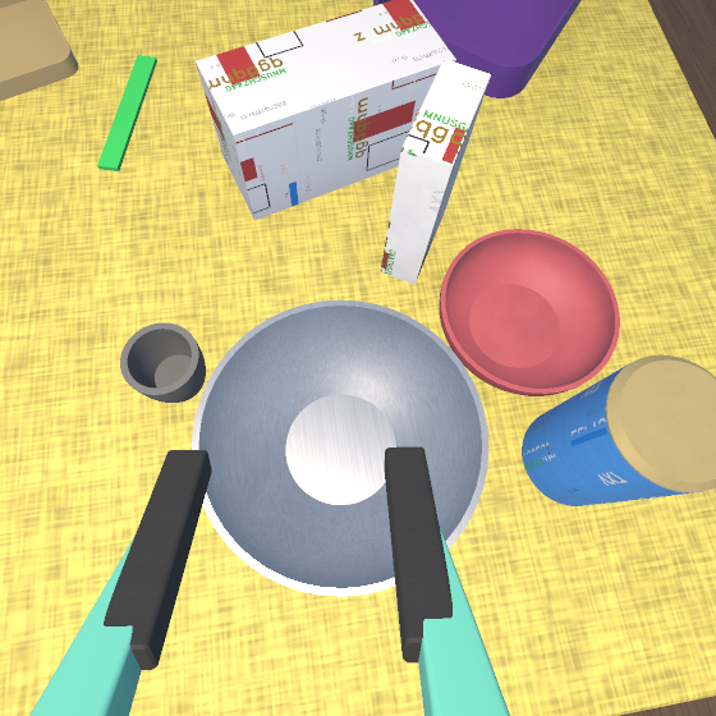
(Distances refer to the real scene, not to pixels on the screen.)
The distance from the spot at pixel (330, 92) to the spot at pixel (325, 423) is 22.0 centimeters.
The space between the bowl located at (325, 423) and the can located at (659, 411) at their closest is 3.7 centimeters.
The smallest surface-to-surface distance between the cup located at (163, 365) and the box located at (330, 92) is 11.5 centimeters.
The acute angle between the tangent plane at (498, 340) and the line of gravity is 90 degrees.
